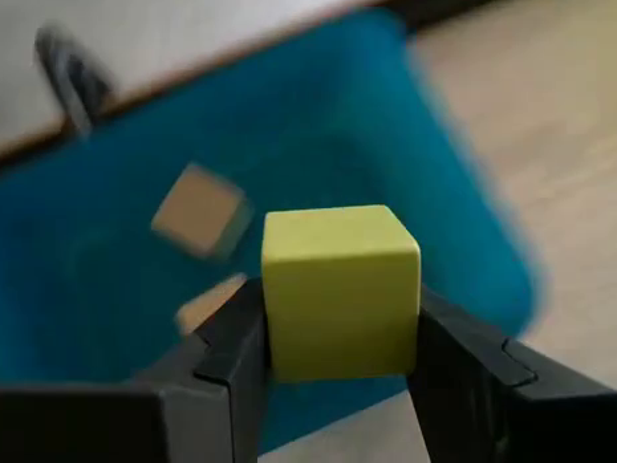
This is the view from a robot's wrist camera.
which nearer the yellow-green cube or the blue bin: the yellow-green cube
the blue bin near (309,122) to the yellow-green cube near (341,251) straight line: 5.6 inches
